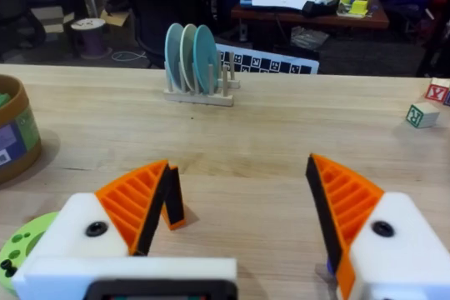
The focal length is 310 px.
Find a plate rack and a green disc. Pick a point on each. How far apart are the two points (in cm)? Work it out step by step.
Plate rack: at (201, 97), depth ≈ 53.9 cm
Green disc: at (23, 245), depth ≈ 30.0 cm
Gap in the image plane ≈ 23.7 cm
Depth gap = 53.9 − 30.0 = 23.9 cm
Total distance = √(gap in the image plane² + depth gap²) = √(23.7² + 23.9²) = 33.7 cm
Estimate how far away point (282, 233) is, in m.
0.335
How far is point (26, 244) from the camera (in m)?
0.300
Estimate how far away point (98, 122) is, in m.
0.501
